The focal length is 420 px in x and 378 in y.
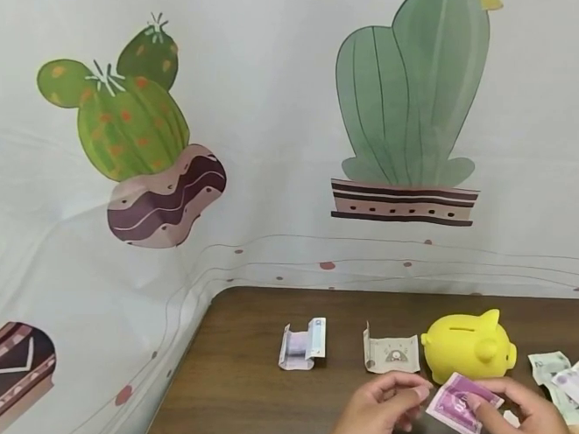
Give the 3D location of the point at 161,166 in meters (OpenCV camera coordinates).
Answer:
(-0.135, -0.060, 0.493)

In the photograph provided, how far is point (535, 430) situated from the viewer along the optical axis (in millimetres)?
341

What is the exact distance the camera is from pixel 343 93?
0.456 meters

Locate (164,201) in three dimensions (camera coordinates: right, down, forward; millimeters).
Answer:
(-143, -19, 530)

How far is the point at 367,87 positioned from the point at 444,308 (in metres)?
0.413

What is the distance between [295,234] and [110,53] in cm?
32.8

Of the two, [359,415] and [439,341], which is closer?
[359,415]

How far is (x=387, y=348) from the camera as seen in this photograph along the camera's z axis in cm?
60.0

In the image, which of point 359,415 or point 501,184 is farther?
point 501,184

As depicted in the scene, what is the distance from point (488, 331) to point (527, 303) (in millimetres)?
191

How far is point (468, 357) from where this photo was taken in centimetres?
47.8

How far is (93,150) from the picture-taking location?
18.25 inches

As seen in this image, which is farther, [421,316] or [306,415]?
[421,316]

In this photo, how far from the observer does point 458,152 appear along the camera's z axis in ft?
1.533

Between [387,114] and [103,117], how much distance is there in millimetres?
282

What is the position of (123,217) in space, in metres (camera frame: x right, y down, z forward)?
(-0.181, 0.002, 0.513)

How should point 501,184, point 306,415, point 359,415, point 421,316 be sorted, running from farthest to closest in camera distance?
1. point 421,316
2. point 306,415
3. point 501,184
4. point 359,415

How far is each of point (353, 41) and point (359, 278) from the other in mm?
394

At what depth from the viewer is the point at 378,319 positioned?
64.0cm

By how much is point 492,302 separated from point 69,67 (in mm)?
640

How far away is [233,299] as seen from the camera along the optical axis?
770mm

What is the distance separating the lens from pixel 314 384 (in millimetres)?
579

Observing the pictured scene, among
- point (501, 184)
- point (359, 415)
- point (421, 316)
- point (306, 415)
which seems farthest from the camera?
point (421, 316)
